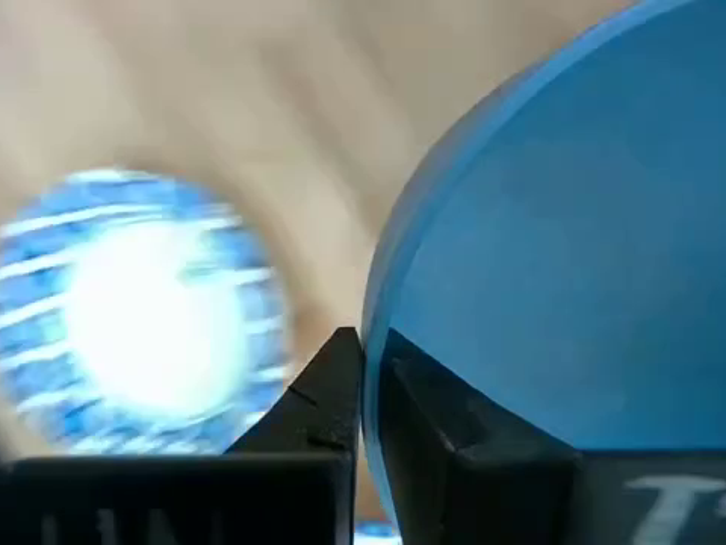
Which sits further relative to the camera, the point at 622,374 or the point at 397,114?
the point at 397,114

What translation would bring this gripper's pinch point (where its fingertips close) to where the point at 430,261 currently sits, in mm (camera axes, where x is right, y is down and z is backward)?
(13, -21, -9)

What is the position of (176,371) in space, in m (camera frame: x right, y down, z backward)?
(-0.121, 0.064, -0.311)

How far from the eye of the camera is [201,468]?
3.4 centimetres

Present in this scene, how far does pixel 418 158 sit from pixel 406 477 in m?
0.205

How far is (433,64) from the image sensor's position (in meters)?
0.250

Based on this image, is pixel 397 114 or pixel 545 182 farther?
pixel 397 114

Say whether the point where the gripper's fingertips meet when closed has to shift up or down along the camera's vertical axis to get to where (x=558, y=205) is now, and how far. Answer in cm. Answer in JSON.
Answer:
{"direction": "up", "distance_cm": 3.5}

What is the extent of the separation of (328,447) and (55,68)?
1.056 ft

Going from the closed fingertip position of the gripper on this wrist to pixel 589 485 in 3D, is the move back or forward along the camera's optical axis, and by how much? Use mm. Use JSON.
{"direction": "back", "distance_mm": 72}

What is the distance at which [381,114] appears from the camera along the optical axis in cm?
25.9

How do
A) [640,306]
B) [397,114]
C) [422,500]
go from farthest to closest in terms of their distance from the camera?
[397,114] → [640,306] → [422,500]

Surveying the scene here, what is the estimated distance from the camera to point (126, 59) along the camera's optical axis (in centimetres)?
27.5

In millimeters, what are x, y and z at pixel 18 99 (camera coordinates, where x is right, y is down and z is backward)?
(-214, -108, -290)

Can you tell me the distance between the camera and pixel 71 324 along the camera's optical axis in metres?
0.302

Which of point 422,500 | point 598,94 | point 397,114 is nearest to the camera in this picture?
point 422,500

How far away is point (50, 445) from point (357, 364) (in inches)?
13.93

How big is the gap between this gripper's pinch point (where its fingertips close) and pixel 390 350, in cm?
1.7

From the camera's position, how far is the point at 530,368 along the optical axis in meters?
0.136

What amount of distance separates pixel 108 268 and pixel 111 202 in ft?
0.206

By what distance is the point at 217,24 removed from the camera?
0.861 feet

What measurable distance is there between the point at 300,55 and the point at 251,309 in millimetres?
142

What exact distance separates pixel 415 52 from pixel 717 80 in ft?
0.529

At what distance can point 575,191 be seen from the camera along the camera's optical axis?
0.124 m

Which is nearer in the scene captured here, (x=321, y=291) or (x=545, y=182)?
(x=545, y=182)

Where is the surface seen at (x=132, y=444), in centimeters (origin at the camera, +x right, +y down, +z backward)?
(-14.5, 10.8, -29.9)

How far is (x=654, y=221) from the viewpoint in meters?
0.130
